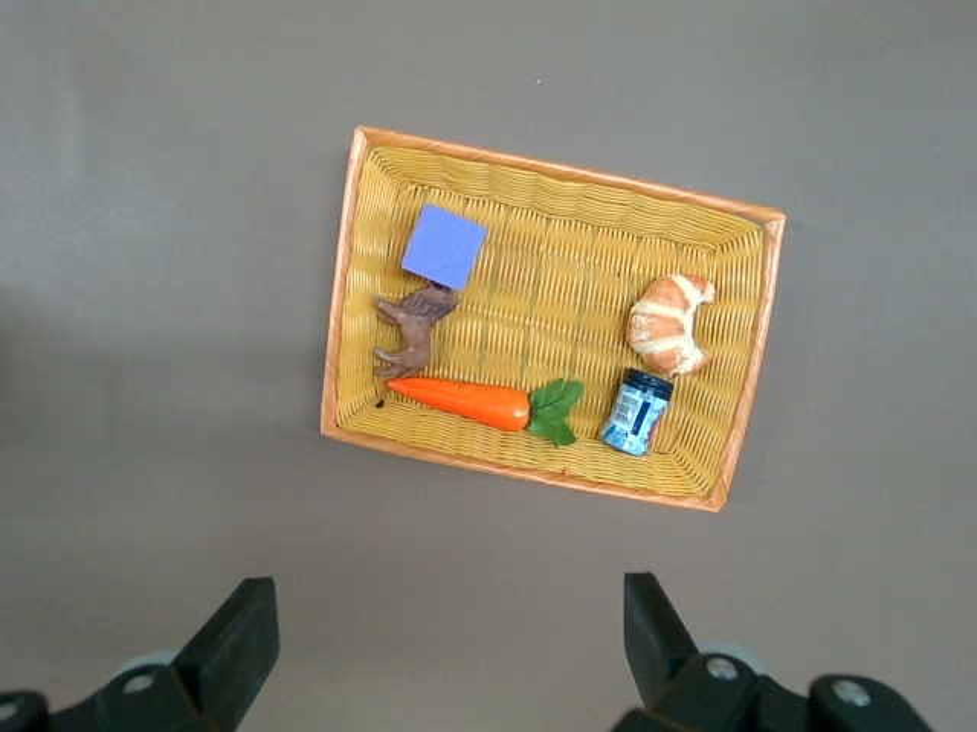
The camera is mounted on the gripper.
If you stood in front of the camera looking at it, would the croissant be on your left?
Yes.

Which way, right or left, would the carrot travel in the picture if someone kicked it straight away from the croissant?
Left.

